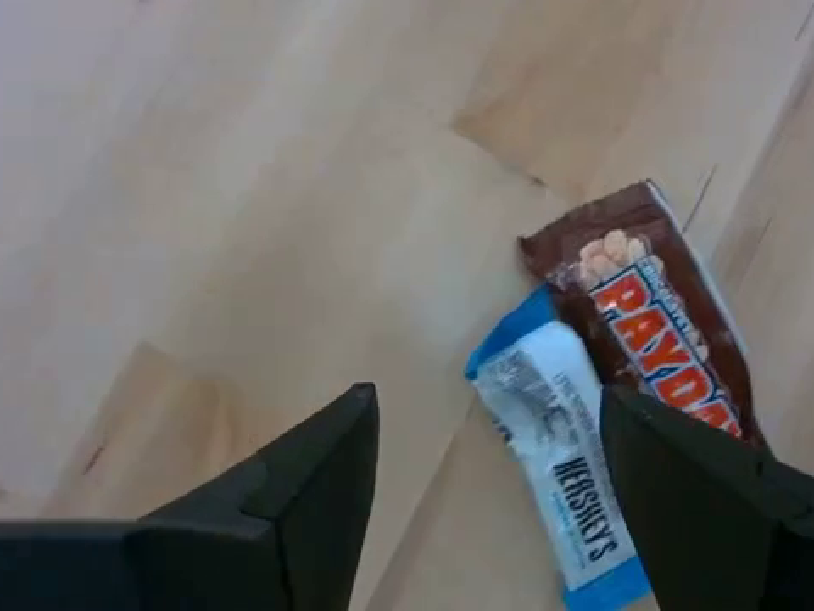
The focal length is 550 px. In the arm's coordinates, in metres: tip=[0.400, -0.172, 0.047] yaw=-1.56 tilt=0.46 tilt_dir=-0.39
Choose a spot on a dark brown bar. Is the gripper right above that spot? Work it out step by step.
Dark brown bar: pixel (658, 323)
Spot straight below the gripper: (447, 390)
Error right in the image: about 0.050 m
Error up in the image: about 0.018 m
Image right, in the arm's axes = (cos(yaw), sin(yaw)) = (cos(-1.56), sin(-1.56)) = (0.011, -1.000)
Image up, in the arm's axes = (-sin(yaw), cos(yaw)) = (1.000, 0.011)
Move = error right * image right + error up * image up = 0.050 * (0.011, -1.000) + 0.018 * (1.000, 0.011) = (0.019, -0.050) m
New position = tip + move = (0.400, -0.172) + (0.019, -0.050) = (0.419, -0.222) m
Length of the move = sqrt(0.019^2 + (-0.050)^2) = 0.053 m
Lined up (within 0.02 m)? 0.053 >= 0.02, so no
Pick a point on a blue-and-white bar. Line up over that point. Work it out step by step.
Blue-and-white bar: pixel (565, 467)
Spot straight below the gripper: (447, 390)
Error right in the image: about 0.028 m
Error up in the image: about -0.018 m
Image right, in the arm's axes = (cos(yaw), sin(yaw)) = (cos(-1.56), sin(-1.56)) = (0.011, -1.000)
Image up, in the arm's axes = (-sin(yaw), cos(yaw)) = (1.000, 0.011)
Move = error right * image right + error up * image up = 0.028 * (0.011, -1.000) + (-0.018) * (1.000, 0.011) = (-0.018, -0.028) m
New position = tip + move = (0.400, -0.172) + (-0.018, -0.028) = (0.382, -0.200) m
Length of the move = sqrt((-0.018)^2 + (-0.028)^2) = 0.033 m
Lined up before the move (within 0.02 m)? 0.033 >= 0.02, so no
